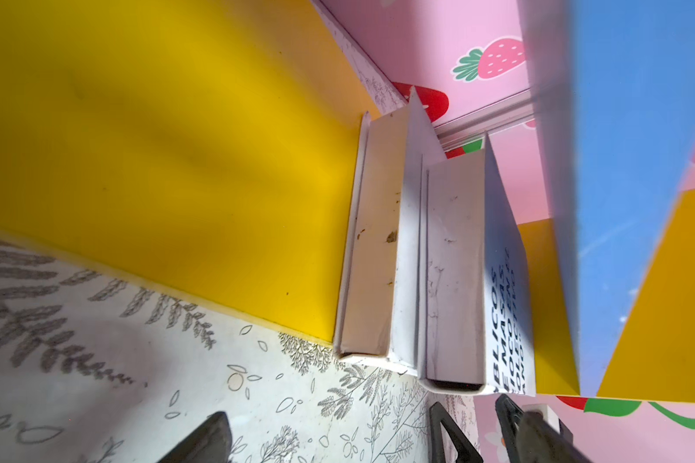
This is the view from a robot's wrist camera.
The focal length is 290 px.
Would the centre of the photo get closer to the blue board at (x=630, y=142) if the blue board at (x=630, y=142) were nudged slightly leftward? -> yes
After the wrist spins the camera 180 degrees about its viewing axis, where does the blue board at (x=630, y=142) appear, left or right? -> left
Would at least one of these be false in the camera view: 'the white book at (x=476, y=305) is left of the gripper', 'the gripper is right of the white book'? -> yes
